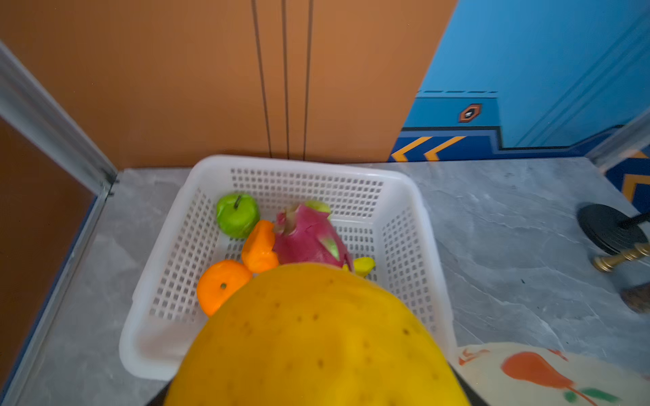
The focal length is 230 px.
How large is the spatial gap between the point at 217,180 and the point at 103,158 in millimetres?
266

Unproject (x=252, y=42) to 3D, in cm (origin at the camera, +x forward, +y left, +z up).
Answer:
(32.2, 9.5, 20.9)

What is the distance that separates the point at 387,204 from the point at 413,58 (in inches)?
8.84

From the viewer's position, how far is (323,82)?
37.9 cm

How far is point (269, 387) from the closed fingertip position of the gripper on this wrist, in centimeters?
5.0

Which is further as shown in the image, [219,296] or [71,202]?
[71,202]

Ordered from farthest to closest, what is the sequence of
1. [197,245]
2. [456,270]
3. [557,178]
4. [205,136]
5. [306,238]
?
1. [557,178]
2. [205,136]
3. [456,270]
4. [197,245]
5. [306,238]

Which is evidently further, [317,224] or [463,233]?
[463,233]

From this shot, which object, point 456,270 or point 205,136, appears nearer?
point 456,270

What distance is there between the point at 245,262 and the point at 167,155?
0.960 feet

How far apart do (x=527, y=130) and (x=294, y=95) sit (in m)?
0.548

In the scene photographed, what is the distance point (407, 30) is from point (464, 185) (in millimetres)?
334

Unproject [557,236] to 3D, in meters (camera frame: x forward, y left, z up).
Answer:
(0.460, -0.484, -0.070)

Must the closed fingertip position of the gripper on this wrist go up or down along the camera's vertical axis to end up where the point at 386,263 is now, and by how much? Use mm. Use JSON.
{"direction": "down", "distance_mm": 50}

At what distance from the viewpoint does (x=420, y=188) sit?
49.5 centimetres

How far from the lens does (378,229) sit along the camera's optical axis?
0.420m

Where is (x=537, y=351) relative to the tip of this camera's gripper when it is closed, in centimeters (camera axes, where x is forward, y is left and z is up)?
(9.9, -18.7, -7.2)

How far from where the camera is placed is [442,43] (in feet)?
1.176

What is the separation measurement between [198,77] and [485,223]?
579 mm

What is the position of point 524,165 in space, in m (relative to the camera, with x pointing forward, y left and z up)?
(0.562, -0.510, 0.078)

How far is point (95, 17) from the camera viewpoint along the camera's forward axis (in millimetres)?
282

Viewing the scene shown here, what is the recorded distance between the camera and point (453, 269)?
402mm

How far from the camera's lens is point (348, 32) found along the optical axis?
12.81 inches

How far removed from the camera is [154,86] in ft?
1.162

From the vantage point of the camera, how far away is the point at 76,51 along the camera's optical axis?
0.308 meters

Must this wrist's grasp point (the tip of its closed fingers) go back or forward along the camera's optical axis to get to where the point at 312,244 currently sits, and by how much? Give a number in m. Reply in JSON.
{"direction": "forward", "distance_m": 0.179}

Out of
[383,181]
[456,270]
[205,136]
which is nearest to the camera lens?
[383,181]
